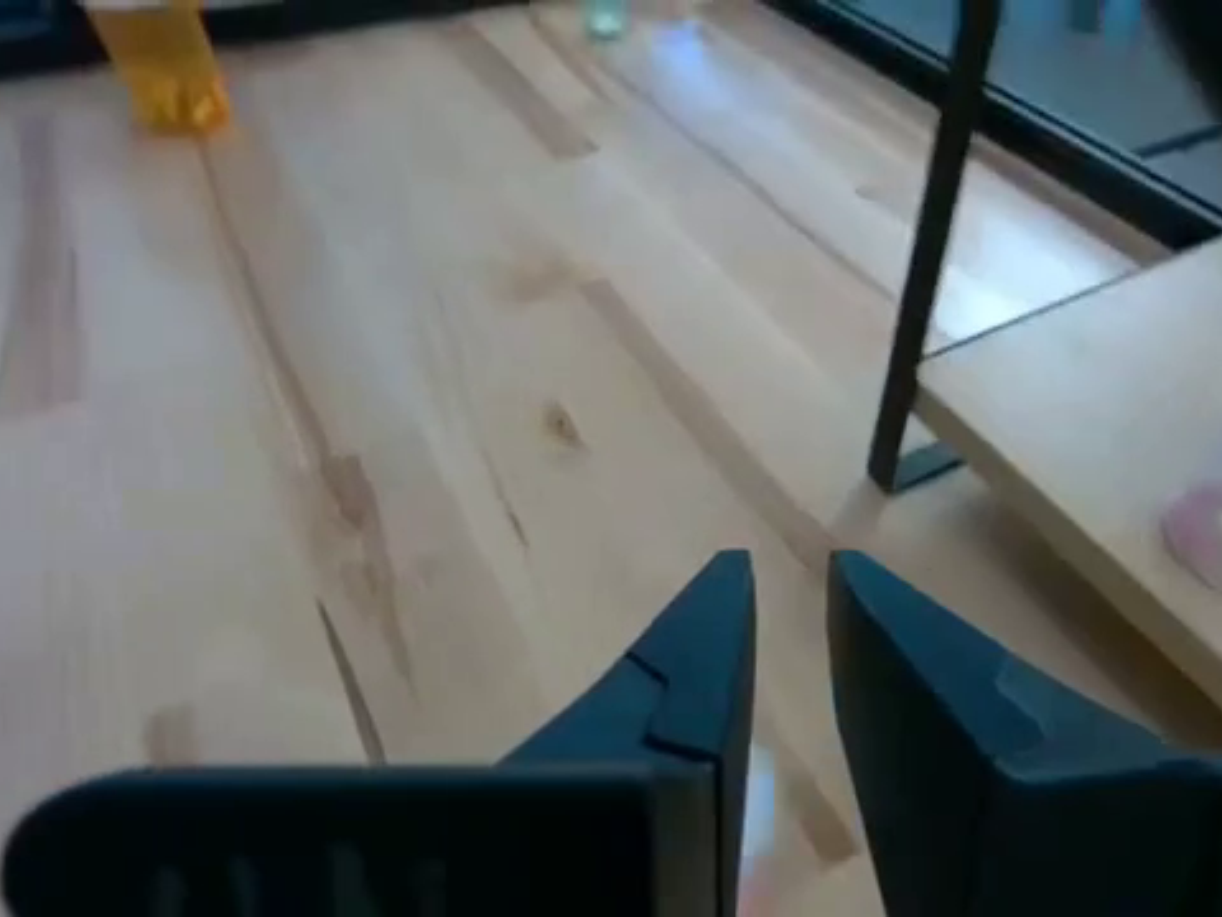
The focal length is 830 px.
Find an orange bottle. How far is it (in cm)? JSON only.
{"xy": [176, 67], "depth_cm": 37.9}
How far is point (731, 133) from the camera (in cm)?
42.1
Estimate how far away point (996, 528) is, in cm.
25.0
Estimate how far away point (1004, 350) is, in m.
0.236
